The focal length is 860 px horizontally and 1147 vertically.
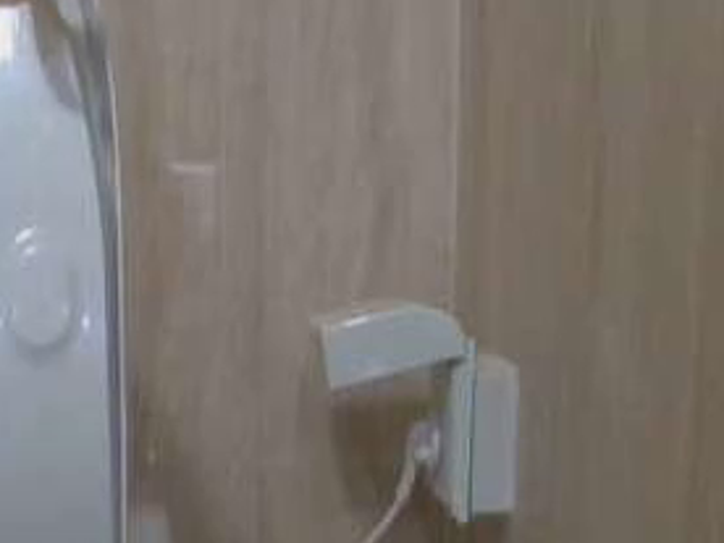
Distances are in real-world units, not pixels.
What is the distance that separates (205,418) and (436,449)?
0.632 ft

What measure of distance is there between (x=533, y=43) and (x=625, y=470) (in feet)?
0.91

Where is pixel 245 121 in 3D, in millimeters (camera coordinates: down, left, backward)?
(-96, 102, -732)

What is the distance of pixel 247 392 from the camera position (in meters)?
0.71

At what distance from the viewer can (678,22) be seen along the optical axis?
1.663ft

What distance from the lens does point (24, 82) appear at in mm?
427

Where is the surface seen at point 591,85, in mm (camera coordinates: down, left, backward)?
(-95, -154, -605)

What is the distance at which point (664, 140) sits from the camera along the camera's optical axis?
51.3 centimetres

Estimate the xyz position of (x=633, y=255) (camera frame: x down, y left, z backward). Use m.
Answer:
(-0.007, -0.165, -0.543)

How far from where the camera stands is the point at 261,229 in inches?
28.68

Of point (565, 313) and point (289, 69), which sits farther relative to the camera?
point (289, 69)

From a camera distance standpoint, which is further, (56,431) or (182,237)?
(182,237)

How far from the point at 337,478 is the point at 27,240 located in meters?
0.39

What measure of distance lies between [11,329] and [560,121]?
0.42 meters

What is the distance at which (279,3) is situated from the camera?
0.75m

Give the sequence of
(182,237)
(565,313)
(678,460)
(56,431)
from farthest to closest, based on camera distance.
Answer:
(182,237), (565,313), (678,460), (56,431)

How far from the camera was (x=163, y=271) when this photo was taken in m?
0.71

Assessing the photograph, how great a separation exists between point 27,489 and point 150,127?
1.298 ft

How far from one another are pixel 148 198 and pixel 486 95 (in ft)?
1.01

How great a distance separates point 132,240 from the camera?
704 mm

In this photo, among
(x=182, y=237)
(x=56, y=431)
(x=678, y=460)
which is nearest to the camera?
(x=56, y=431)

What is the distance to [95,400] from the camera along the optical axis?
0.37 m
